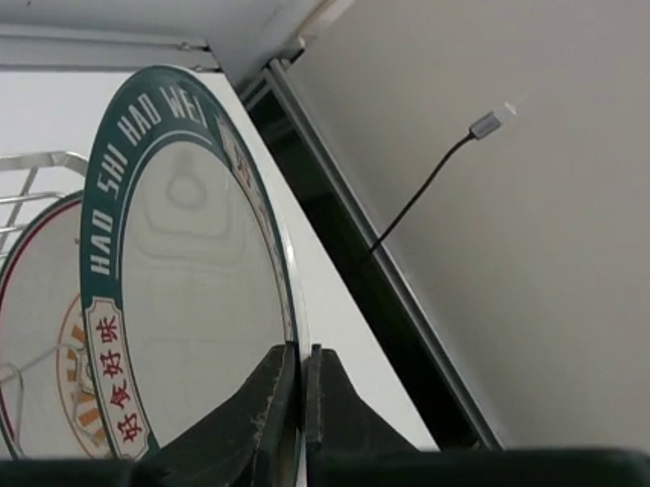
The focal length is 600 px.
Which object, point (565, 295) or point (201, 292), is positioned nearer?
point (201, 292)

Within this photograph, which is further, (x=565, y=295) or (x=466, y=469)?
(x=565, y=295)

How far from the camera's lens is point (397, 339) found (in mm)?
872

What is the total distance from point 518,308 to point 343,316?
28.4cm

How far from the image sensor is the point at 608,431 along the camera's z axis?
74.2 centimetres

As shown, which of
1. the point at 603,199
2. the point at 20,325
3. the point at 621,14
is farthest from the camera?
the point at 603,199

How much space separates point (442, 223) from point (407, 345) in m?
0.186

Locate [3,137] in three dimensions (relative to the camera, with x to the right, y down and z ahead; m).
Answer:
(-0.235, -0.078, 0.441)

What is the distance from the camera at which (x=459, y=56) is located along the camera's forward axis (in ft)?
2.486

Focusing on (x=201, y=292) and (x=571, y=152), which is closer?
(x=201, y=292)

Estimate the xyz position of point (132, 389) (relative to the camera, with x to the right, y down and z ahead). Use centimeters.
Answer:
(-6.0, 4.6, 18.4)

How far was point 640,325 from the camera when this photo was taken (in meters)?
0.698

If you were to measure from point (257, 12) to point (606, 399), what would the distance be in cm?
65.9

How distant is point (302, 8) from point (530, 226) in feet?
1.382

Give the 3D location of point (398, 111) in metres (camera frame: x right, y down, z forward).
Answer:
(0.099, -0.177, 0.816)

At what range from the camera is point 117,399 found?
187 mm

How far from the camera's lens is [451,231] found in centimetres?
80.8

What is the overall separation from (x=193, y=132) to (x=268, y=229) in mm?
35

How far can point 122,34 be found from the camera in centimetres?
61.1

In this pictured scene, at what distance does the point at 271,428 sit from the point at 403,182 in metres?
0.759

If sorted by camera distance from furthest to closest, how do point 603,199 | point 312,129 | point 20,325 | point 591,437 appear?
point 312,129, point 591,437, point 603,199, point 20,325

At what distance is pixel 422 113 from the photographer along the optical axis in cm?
79.9

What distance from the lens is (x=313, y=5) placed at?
835 millimetres
